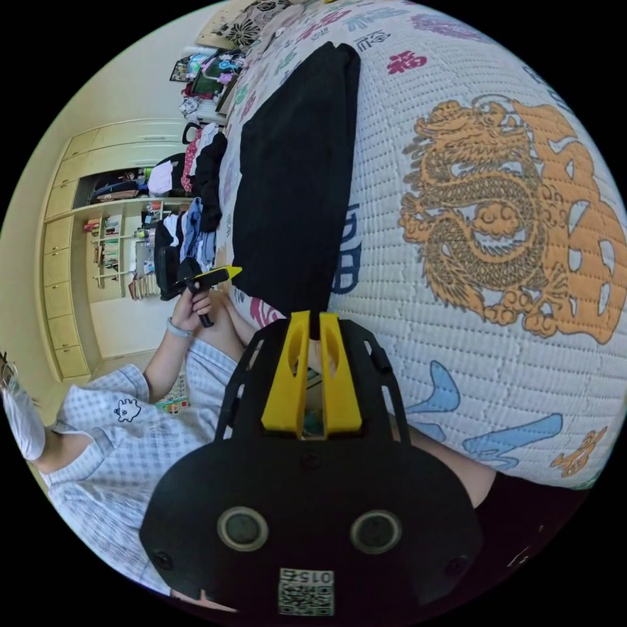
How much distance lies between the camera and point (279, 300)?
245mm

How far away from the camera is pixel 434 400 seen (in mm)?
103

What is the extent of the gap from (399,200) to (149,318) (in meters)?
3.192

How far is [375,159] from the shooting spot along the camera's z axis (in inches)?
4.43

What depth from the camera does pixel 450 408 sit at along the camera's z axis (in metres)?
0.094

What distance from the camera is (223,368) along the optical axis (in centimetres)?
43.8

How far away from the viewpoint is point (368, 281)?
14.2 centimetres

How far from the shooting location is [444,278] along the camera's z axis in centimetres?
9.7

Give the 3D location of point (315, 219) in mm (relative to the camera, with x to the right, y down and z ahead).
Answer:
(0, -100, 172)

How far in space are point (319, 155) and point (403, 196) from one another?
109 mm

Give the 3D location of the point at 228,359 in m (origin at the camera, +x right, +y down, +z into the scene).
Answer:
(-0.234, 0.110, 0.456)

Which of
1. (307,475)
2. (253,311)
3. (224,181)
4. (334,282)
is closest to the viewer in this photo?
(307,475)

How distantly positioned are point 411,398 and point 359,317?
0.078 metres

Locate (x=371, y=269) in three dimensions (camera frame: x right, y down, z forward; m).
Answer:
(0.045, -0.039, 0.138)

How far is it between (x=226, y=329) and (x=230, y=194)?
400 mm

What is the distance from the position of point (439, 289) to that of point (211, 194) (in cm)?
75.5

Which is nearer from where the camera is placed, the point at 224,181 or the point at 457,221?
the point at 457,221

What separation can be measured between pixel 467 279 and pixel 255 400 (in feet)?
0.423

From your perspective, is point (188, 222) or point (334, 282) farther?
point (188, 222)

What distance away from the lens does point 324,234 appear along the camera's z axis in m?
0.168

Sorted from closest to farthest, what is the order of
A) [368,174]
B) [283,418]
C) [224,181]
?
[283,418] → [368,174] → [224,181]

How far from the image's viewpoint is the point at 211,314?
0.480 m

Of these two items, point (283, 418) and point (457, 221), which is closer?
point (283, 418)
